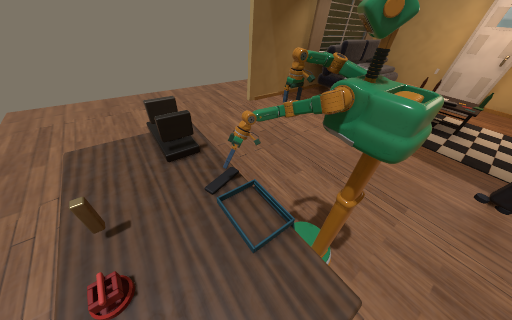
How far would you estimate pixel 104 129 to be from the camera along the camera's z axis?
8.936 ft

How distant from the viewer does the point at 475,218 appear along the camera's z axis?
6.203 feet

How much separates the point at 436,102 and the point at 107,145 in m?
1.472

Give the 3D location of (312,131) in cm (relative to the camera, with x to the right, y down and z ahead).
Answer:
(97.1, -49.0, 310.8)

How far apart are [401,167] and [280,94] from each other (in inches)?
115.63

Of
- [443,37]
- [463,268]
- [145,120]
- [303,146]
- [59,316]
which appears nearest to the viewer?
[59,316]

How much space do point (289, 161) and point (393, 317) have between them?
1662 millimetres

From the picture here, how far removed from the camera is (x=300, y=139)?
2878mm

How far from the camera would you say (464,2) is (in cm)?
421.8

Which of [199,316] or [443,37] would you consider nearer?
[199,316]

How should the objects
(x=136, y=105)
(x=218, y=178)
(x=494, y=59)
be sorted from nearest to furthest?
(x=218, y=178) < (x=136, y=105) < (x=494, y=59)

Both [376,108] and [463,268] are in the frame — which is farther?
[463,268]

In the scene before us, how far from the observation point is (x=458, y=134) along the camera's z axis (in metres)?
3.365

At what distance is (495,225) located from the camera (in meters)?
1.839

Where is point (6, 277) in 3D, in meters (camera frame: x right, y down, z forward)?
(-1.700, 0.800, 1.232)

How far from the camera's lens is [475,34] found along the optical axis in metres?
4.179

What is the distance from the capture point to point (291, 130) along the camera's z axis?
3086 mm

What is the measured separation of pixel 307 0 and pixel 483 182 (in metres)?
4.100

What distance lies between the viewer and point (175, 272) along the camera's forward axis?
1.823 feet

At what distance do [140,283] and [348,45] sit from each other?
5.268 metres

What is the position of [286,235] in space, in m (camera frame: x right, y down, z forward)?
(0.114, 0.281, 0.673)

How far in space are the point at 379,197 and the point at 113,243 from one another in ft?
7.706

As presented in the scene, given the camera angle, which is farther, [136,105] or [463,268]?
[136,105]
